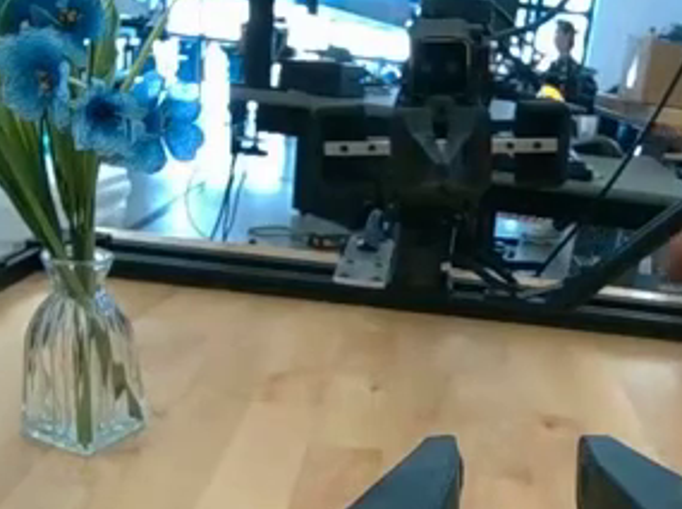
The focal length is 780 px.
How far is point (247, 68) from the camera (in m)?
1.349
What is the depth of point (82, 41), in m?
0.351
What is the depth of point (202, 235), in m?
0.872
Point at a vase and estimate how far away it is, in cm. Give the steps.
Location: (82, 405)
Edges: (83, 261), (83, 452)
Size in pixels = 452 - 261 = 191 px
True size ≈ 11.3 cm
Distance = focal length * true size / size in pixels = 780 * 11.3 / 191 = 46.1 cm
